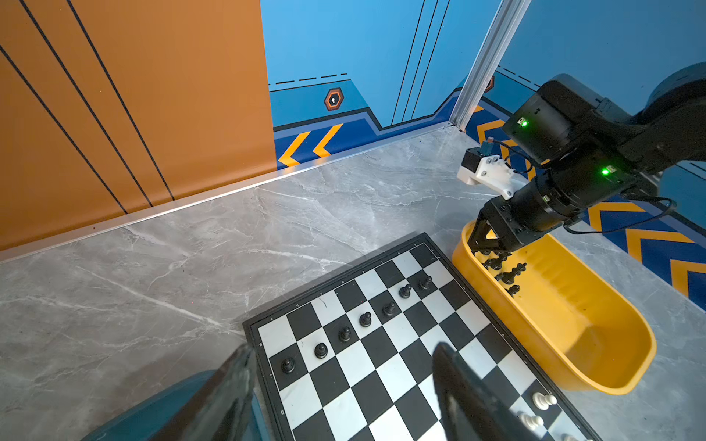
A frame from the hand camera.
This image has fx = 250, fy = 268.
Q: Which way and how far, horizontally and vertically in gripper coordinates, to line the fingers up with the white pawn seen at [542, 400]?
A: Move the gripper 23.5 cm right and 22.3 cm down.
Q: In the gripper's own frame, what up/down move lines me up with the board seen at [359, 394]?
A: The gripper's vertical error to the board seen at [359, 394], expressed in its own frame, is 20.6 cm down.
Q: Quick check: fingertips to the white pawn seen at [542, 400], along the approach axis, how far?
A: Approx. 10.5 cm.
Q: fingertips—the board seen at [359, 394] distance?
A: That's about 23.1 cm.
